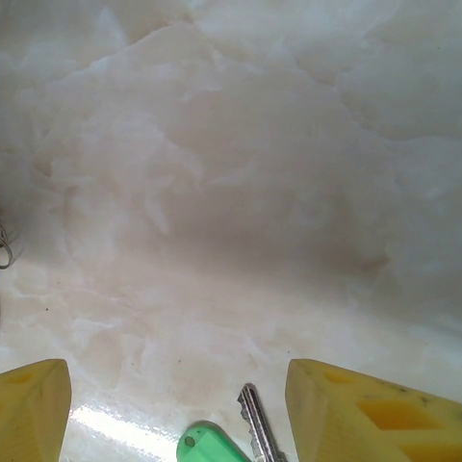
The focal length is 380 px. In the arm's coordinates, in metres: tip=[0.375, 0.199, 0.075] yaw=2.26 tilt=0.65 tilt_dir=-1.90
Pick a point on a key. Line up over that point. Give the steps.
Key: at (265, 448)
Where the gripper would land: (237, 336)
Offset right in the image ~ 0.010 m
Offset up in the image ~ -0.042 m
Image right, in the arm's axes = (cos(yaw), sin(yaw)) = (cos(2.26), sin(2.26)) = (-0.636, 0.772)
Image up, in the arm's axes = (-sin(yaw), cos(yaw)) = (-0.772, -0.636)
Move = offset right * image right + offset up * image up = 0.010 * (-0.636, 0.772) + (-0.042) * (-0.772, -0.636) = (0.026, 0.034) m
New position = tip + move = (0.375, 0.199) + (0.026, 0.034) = (0.401, 0.233) m
Length of the move = sqrt(0.026**2 + 0.034**2) = 0.043 m
Lined up before the move (within 0.02 m)? 0.043 >= 0.02, so no
